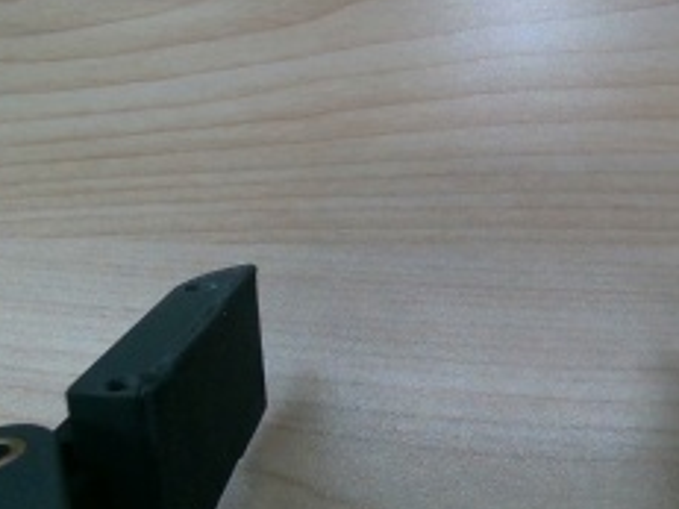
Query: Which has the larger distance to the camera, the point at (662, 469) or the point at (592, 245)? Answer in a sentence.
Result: The farther one is the point at (592, 245).
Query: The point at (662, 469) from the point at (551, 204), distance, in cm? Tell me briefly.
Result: About 5.3 cm.
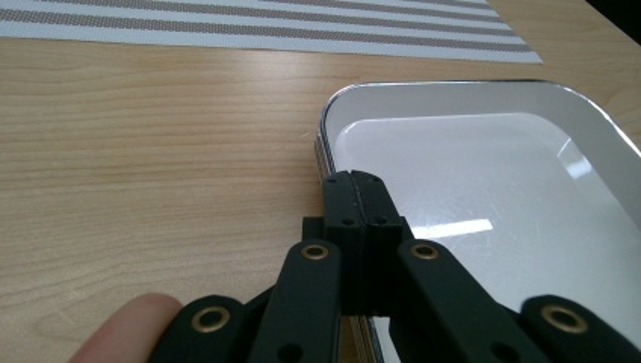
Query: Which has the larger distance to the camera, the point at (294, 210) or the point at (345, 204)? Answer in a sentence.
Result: The farther one is the point at (294, 210).
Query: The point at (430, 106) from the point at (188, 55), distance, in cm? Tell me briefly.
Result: About 14.5 cm.
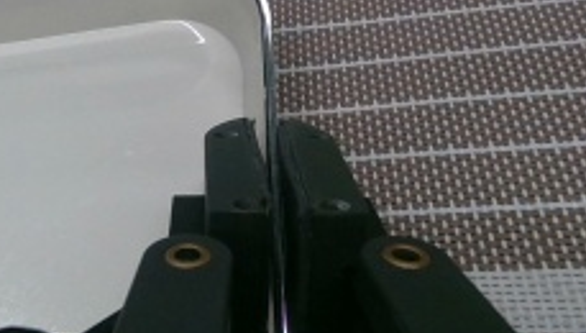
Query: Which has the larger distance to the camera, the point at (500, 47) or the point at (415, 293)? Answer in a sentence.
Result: The farther one is the point at (500, 47).
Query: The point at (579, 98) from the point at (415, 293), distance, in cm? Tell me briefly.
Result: About 7.9 cm.
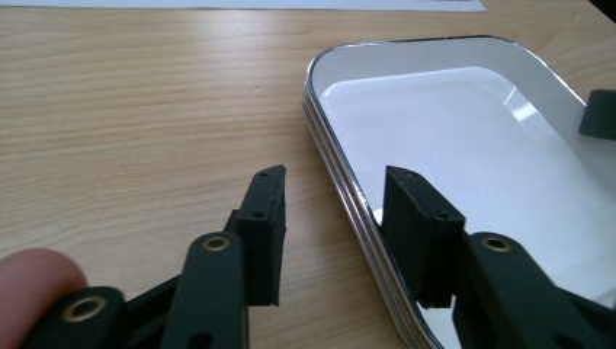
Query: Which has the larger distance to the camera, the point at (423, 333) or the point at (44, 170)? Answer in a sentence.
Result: The farther one is the point at (44, 170).
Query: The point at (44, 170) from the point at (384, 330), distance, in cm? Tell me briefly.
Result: About 14.9 cm.
